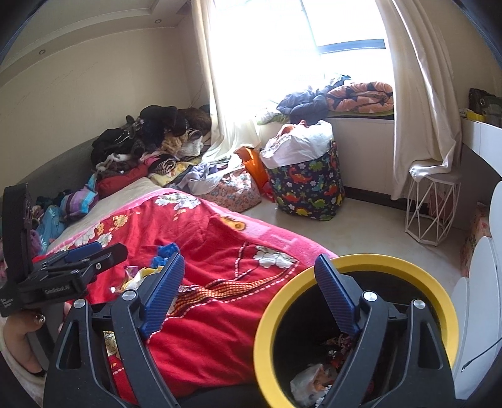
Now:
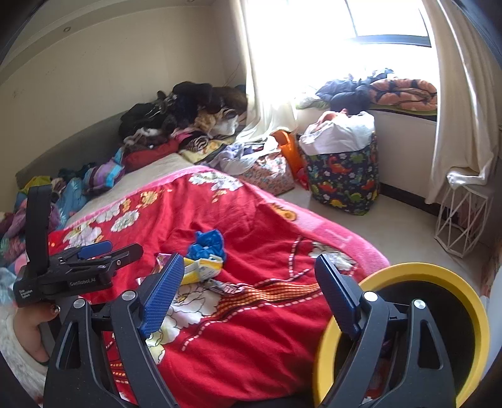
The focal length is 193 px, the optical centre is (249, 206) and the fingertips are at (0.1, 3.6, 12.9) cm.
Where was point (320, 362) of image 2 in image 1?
[255, 345]
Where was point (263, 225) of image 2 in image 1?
[213, 235]
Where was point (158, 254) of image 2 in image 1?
[127, 267]
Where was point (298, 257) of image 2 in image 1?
[243, 260]
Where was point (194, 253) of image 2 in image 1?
[156, 263]
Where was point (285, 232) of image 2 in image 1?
[233, 240]
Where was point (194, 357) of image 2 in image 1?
[156, 348]
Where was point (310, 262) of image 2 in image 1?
[253, 264]
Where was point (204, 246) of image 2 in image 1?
[164, 258]
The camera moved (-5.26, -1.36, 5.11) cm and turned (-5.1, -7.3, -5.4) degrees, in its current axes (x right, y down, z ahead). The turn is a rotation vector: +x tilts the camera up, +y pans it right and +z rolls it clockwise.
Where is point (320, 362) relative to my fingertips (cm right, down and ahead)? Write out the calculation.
Match in image 1: (255, 345)
Lens distortion: too large to triangulate
Depth by eye ≈ 13.0 cm
Right of the camera ≈ 6.8 cm
Down from the camera ≈ 15.1 cm
From the fingertips = (right, down, depth) − fingertips = (6.8, 15.1, 13.0) − (0.1, 3.6, 12.9) = (6.7, 11.5, 0.1) cm
If I closed now, would that point be between the fingertips? no
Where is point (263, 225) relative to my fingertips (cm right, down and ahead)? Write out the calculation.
Match in image 1: (213, 235)
Lens distortion: small
Without the rotation = (213, 235) rotated by (5.1, 7.3, 5.4) degrees = (236, 215)
Disparity in x = 236 − 263 = -27 px
Pixels from centre = 236 − 249 = -13 px
Depth = (focal length × move right − pixels from centre × move ahead) / disparity = (193 × (-5.26) − (-13) × 5.11) / (-27) = (-1015.18 − (-66.43)) / (-27) = -948.75 / (-27) = 35.1 cm
Right of the camera = (x − centre x) × depth / focal length = (263 − 249) × 35.1 / 193 = 2.5 cm
Down from the camera = (y − centre y) × depth / focal length = (225 − 206) × 35.1 / 193 = 3.5 cm
From the fingertips = (right, down, depth) − fingertips = (2.5, 3.5, 35.1) − (0.1, 3.6, 12.9) = (2.4, -0.1, 22.2) cm
If I closed now, would that point be between the fingertips? no
